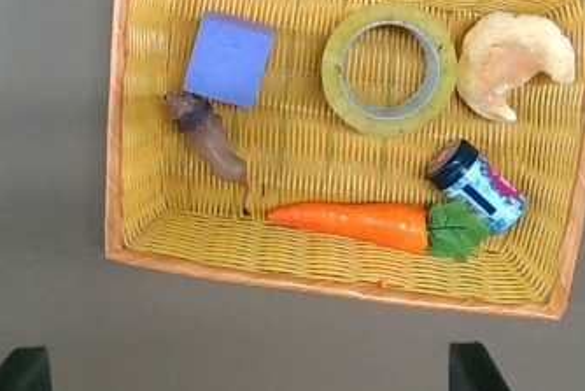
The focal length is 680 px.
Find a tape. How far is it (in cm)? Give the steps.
Pixel: (403, 118)
Edges: (323, 69), (456, 69)
Size in pixels = 456 - 323 = 133 px
Physical size ≈ 10.4 cm
Distance from the camera = focal length * physical size / size in pixels = 680 * 10.4 / 133 = 53.2 cm
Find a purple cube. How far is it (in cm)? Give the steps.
Pixel: (232, 48)
Edges: (217, 98), (240, 19)
Size in pixels = sqrt((240 - 217)^2 + (98 - 19)^2) = 82 px
Physical size ≈ 6.6 cm
Distance from the camera = focal length * physical size / size in pixels = 680 * 6.6 / 82 = 54.7 cm
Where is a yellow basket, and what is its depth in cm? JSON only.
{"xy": [174, 218], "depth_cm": 59.4}
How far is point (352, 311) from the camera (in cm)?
59.9
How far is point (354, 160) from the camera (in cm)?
57.9
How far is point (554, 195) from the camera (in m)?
0.54
